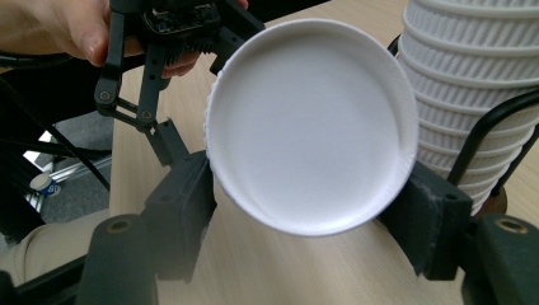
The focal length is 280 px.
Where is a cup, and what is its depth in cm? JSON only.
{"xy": [43, 183], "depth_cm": 129.9}
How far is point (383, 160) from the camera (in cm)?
7.8
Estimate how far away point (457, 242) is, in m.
0.071
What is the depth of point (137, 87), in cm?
45.5
